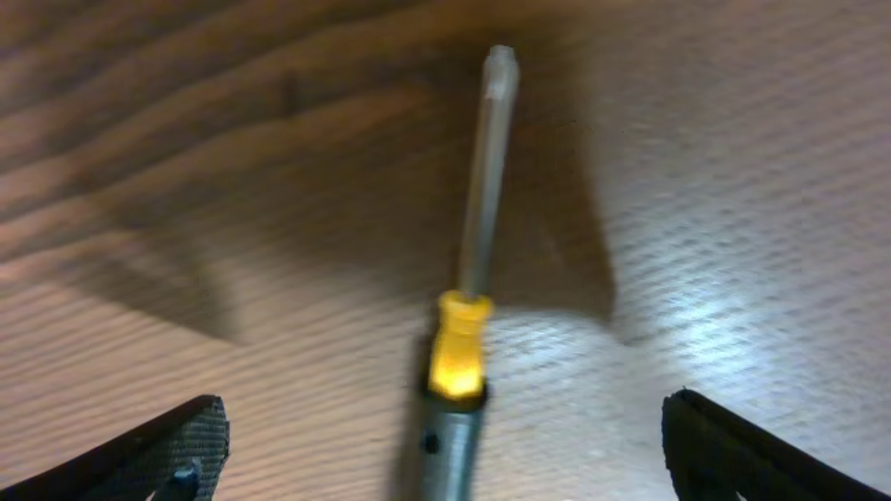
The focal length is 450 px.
> What is the separation between the fingertips and the screwdriver, in inches?
Approximately 0.8 in.
